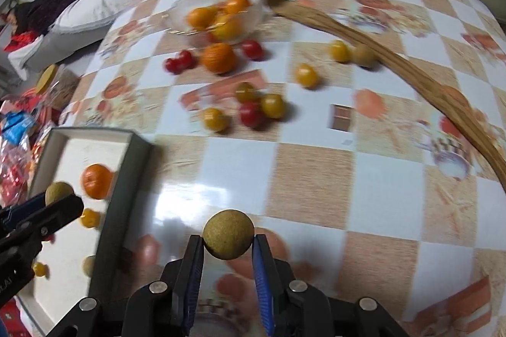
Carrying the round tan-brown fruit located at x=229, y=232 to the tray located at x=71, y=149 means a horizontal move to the left in the frame.
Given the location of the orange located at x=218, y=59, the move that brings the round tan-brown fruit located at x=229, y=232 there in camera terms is 1.0 cm to the left, 14.9 cm up and 10.1 cm forward.
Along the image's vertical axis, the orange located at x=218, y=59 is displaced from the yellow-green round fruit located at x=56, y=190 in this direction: up.
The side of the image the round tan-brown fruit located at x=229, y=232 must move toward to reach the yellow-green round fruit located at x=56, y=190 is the left.
